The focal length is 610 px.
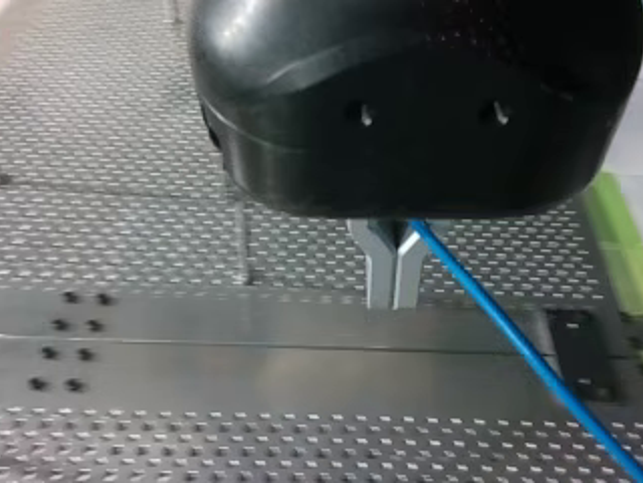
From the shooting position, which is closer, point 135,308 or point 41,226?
point 135,308

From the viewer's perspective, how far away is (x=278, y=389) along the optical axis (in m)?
0.523

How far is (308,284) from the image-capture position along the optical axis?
60.3 centimetres

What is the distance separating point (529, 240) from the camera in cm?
65.2

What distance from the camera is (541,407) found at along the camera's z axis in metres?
0.516

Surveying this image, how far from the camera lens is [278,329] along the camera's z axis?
0.565 metres

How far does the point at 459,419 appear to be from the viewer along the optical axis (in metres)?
0.506

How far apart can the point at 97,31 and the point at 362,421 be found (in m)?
0.698

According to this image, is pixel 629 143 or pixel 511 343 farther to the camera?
pixel 629 143

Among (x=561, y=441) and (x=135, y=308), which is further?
(x=135, y=308)

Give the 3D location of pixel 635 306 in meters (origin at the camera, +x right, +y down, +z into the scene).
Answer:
(0.316, 0.066, 0.602)

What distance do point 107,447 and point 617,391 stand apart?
43.6 centimetres

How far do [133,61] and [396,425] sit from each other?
2.037ft

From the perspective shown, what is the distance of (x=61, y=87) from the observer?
2.646 feet

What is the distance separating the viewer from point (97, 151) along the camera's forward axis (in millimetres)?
724

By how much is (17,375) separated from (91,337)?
0.064m

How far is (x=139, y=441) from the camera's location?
1.590ft

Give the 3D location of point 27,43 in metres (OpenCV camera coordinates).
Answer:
(-0.407, -0.274, 0.876)

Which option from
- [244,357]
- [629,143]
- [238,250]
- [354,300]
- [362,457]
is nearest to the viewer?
[362,457]

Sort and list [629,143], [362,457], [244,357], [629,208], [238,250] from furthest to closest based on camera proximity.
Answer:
[629,143] → [629,208] → [238,250] → [244,357] → [362,457]

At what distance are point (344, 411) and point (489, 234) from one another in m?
0.265

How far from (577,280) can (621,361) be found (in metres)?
0.096

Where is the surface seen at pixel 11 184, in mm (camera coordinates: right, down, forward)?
(-336, -62, 681)
